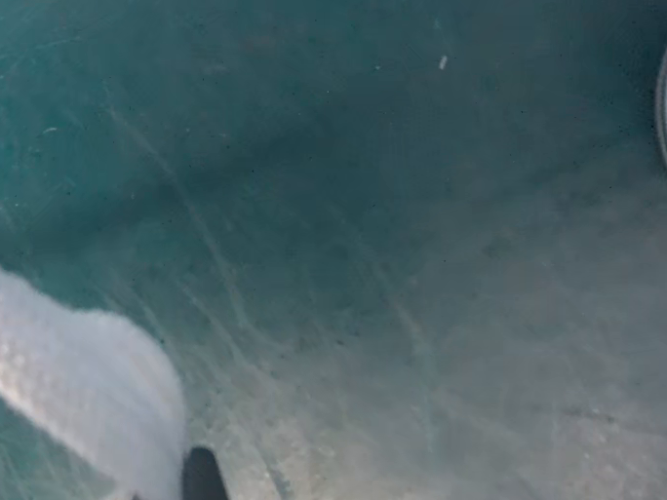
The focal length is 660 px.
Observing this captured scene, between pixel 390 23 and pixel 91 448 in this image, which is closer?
pixel 91 448

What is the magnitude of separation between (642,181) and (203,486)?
0.12 meters

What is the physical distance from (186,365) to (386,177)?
68 mm

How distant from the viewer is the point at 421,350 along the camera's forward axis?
173mm

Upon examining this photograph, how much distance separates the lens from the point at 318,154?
17.0 centimetres

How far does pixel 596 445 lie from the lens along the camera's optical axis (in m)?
0.17

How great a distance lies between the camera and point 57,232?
0.17 metres

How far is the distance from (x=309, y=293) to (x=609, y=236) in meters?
0.07

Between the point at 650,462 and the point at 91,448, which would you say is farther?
the point at 650,462

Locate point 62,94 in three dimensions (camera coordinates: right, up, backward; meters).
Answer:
(-0.076, 0.041, -0.172)

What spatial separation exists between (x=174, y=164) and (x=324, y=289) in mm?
49

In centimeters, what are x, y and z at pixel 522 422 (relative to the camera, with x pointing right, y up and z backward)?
(3.9, -3.4, -17.3)

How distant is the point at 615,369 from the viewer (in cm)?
17.1

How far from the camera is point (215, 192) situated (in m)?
0.17

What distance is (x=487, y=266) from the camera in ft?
0.56

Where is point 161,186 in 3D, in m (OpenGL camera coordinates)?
(-0.046, 0.016, -0.173)

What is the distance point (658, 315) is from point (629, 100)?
0.144 feet

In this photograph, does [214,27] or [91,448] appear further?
[214,27]

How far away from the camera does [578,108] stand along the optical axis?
16.6 centimetres

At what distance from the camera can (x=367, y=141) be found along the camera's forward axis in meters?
0.17
